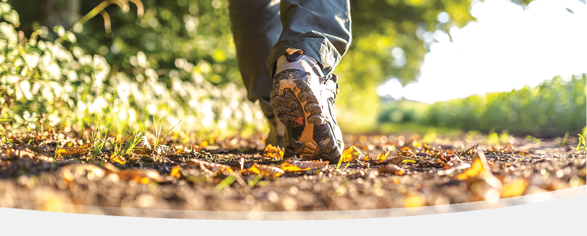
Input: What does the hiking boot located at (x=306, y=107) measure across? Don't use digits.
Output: one hundred eleven millimetres
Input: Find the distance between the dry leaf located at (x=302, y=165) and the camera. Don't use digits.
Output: six hundred twenty-eight millimetres
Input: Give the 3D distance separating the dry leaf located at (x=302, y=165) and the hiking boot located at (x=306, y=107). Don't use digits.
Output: one hundred thirteen millimetres
